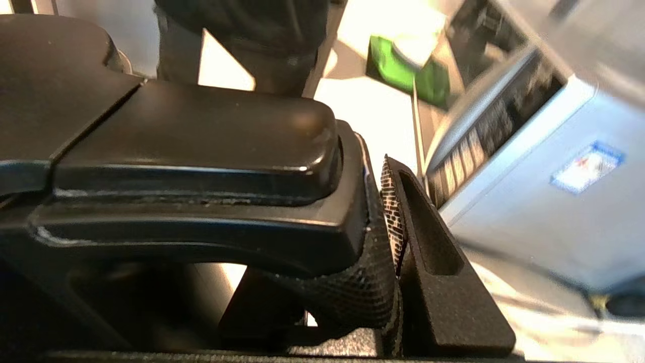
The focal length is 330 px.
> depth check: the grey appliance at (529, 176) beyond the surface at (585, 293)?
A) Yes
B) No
B
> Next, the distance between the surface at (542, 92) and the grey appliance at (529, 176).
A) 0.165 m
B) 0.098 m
B
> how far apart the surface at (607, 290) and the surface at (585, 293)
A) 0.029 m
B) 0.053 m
A
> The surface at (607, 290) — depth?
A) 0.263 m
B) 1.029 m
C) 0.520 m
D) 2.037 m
C
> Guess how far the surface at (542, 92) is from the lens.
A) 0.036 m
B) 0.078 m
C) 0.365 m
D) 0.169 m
C
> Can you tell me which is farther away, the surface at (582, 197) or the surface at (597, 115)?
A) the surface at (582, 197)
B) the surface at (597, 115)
A
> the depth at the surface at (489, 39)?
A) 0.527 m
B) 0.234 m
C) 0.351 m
A
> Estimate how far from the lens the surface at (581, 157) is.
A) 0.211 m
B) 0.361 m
B
